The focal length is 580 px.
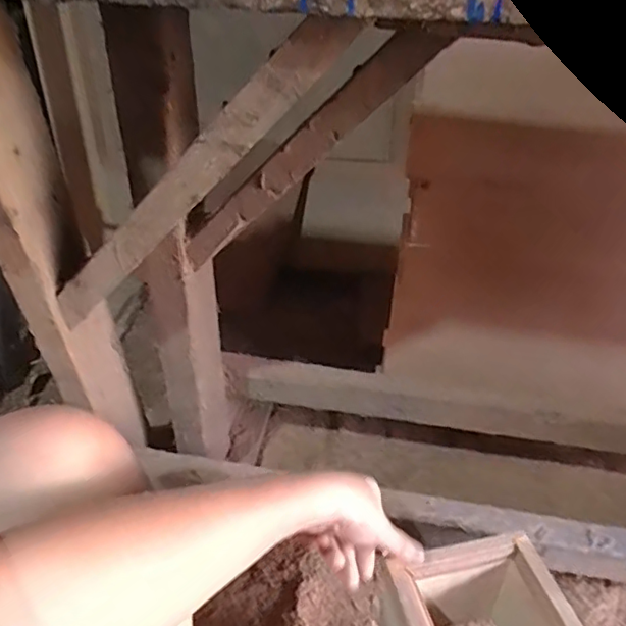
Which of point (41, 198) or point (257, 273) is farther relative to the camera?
point (257, 273)

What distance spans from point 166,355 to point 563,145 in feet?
1.765

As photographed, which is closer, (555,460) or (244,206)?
(244,206)

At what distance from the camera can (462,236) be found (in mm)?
775

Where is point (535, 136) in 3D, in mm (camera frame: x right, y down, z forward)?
(267, -212, 691)

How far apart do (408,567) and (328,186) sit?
2.215 ft

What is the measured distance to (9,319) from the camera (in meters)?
1.057

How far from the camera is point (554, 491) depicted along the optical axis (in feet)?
2.887

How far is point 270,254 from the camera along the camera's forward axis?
3.454 ft

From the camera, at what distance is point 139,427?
769mm

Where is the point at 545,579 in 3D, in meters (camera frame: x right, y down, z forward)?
(0.223, 0.255, 0.552)

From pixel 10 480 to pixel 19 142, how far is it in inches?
11.32

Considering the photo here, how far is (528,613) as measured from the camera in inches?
21.71

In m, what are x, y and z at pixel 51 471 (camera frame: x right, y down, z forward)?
(-0.182, 0.110, 0.402)

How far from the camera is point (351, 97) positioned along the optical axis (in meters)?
0.477

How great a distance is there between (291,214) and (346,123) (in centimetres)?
54.4

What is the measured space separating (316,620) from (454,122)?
2.166 ft

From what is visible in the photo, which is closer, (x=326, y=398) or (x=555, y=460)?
(x=326, y=398)

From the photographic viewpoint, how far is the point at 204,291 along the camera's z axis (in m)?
0.679

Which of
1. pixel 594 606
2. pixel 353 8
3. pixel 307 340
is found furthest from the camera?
pixel 307 340

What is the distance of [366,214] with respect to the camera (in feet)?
3.615

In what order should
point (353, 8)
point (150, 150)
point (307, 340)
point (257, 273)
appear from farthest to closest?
point (307, 340) > point (257, 273) > point (150, 150) > point (353, 8)

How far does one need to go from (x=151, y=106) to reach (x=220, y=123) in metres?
0.103
